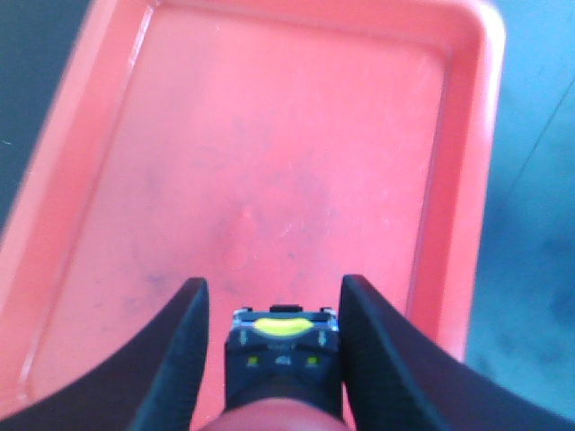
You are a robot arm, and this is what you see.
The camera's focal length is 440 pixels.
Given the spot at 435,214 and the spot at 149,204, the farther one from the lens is the spot at 149,204.
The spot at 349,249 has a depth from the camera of 28 cm.
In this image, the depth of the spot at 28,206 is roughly 28 cm.
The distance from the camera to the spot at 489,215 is 27 cm.
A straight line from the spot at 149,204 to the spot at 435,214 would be 19 cm long.
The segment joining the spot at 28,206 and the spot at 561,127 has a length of 34 cm.
